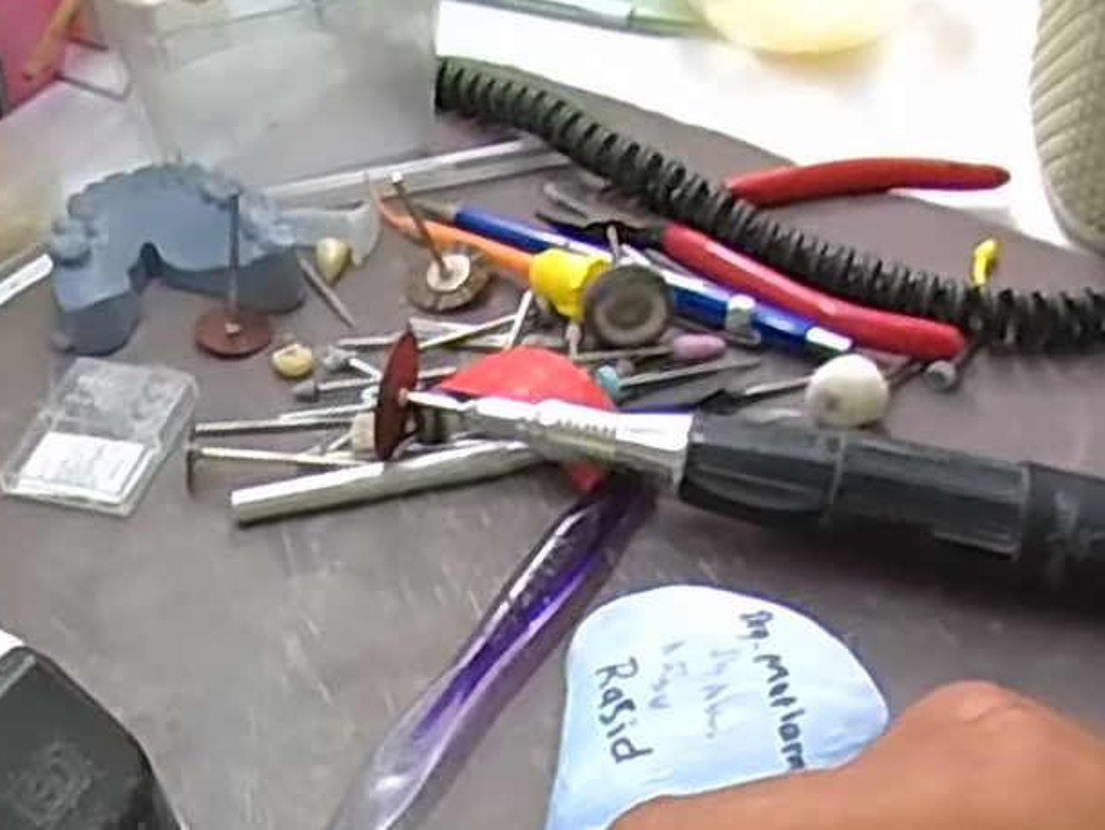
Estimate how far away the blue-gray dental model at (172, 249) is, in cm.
38.2
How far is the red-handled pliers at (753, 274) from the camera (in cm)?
39.4
